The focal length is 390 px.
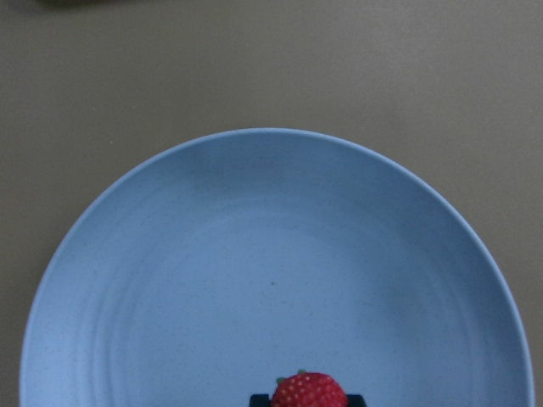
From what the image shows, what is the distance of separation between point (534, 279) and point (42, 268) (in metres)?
0.265

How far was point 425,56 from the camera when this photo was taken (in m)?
0.218

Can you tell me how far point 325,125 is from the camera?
0.714 ft

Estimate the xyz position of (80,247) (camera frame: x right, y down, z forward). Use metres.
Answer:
(-0.096, 0.023, 0.195)

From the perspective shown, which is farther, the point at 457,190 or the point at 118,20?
the point at 118,20

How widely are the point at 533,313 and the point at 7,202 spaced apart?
29.4 centimetres

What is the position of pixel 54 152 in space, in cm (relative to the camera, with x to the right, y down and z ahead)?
(-12.9, -3.0, 23.2)

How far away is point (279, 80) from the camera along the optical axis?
0.736 ft

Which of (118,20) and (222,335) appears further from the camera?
(118,20)

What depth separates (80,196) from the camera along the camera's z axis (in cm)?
22.7

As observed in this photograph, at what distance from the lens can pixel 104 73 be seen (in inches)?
9.27

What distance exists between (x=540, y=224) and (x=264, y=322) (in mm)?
150

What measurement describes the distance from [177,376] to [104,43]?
19.8cm

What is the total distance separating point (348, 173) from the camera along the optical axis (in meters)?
0.198

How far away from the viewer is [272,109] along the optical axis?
22.2 centimetres

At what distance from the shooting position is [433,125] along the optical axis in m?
0.212

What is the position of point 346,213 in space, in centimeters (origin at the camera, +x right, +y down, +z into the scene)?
(3.9, 0.6, 20.5)

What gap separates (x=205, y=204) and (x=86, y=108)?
0.322 feet

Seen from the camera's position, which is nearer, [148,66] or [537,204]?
[537,204]

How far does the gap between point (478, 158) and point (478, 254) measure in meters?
0.056

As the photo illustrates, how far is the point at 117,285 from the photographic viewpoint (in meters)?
0.206
